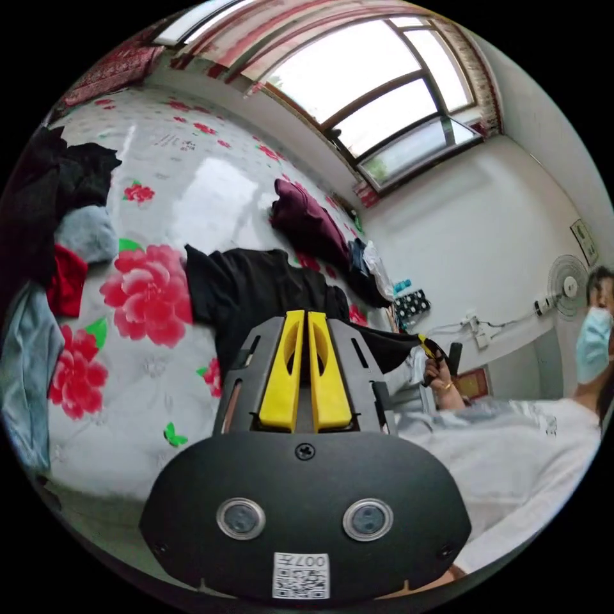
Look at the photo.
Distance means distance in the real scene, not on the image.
A straight line from the spot at (416, 276) to the spot at (242, 332) would be eighty inches long.
Seen from the camera, the spot at (173, 396) lies at a depth of ten inches.
In camera coordinates, the spot at (416, 276) has a depth of seventy-two inches.
Relative to the camera, the spot at (412, 215) sits at a depth of seventy-three inches.
The spot at (281, 215) lies at roughly twenty-seven inches from the camera.
The spot at (230, 230) appears at a camera distance of twenty inches.
In this image, the depth of the spot at (176, 410) is roughly nine inches.
